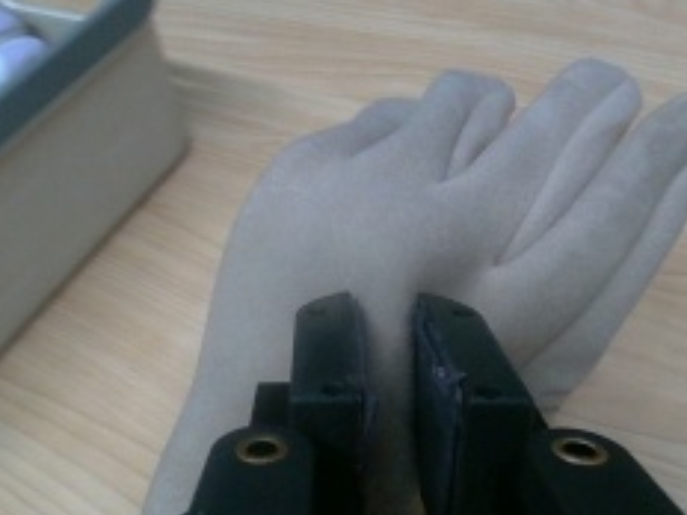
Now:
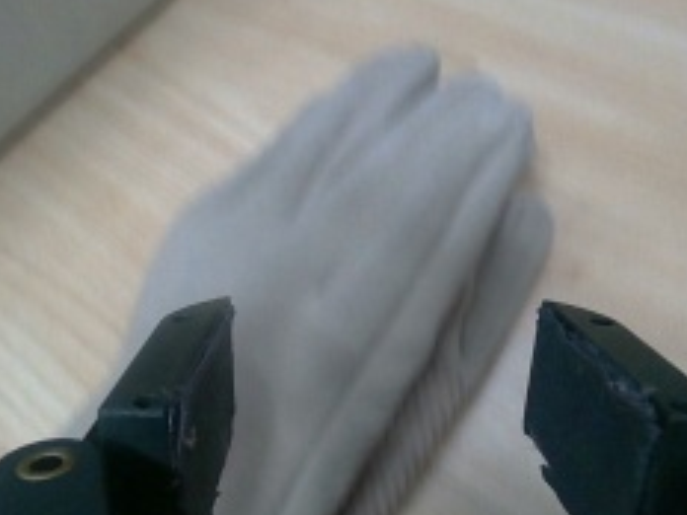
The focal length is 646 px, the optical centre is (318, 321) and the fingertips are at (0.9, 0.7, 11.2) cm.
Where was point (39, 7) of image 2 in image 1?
[80, 181]
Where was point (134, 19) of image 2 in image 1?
[156, 180]
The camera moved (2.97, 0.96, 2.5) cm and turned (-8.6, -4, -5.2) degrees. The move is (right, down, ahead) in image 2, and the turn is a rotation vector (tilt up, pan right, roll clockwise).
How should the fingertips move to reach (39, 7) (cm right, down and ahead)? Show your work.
In image 1: (80, 181)
Lens distortion: small
With the camera's turn undone = (80, 181) rotated by (8.6, 4, 5.2) degrees = (138, 60)
Disparity in x = 138 - 39 = 99 px
Pixels from centre = 138 - 318 = -180 px
Depth = (focal length * move right - pixels from centre * move ahead) / disparity = (646 * 2.97 - (-180) * 2.5) / 99 = (1918.62 - (-450)) / 99 = 2368.62 / 99 = 23.9 cm
Right of the camera: about -10.4 cm
Down from the camera: about -11.8 cm
Offset = (right, down, depth) - fingertips = (-10.4, -11.8, 23.9) - (0.9, 0.7, 11.2) = (-11.3, -12.5, 12.7) cm
Between the fingers? no
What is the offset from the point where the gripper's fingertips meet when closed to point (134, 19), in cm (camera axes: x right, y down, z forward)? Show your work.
In image 1: (156, 180)
Lens distortion: small
With the camera's turn undone = (156, 180) rotated by (8.6, 4, 5.2) degrees = (215, 64)
Disparity in x = 215 - 134 = 81 px
Pixels from centre = 215 - 318 = -103 px
Depth = (focal length * move right - pixels from centre * move ahead) / disparity = (646 * 2.97 - (-103) * 2.5) / 81 = (1918.62 - (-257.5)) / 81 = 2176.12 / 81 = 26.9 cm
Right of the camera = (x - centre x) * depth / focal length = (134 - 318) * 26.9 / 646 = -7.7 cm
Down from the camera = (y - centre y) * depth / focal length = (19 - 321) * 26.9 / 646 = -12.6 cm
Offset = (right, down, depth) - fingertips = (-7.7, -12.6, 26.9) - (0.9, 0.7, 11.2) = (-8.6, -13.3, 15.7) cm
Between the fingers? no
